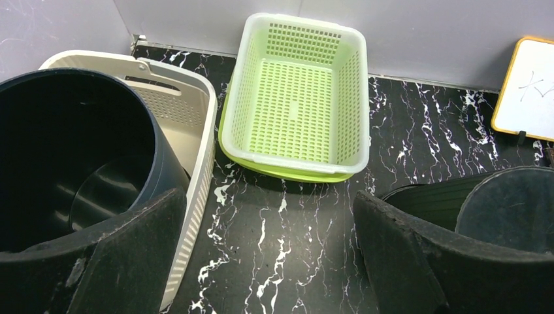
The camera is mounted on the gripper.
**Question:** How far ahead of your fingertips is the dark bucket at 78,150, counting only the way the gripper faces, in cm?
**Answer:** 21.8

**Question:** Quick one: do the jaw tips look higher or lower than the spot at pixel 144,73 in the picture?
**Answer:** lower

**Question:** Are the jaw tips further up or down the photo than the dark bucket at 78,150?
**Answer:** down

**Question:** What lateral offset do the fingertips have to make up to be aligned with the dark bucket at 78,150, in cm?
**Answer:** 31.2 left

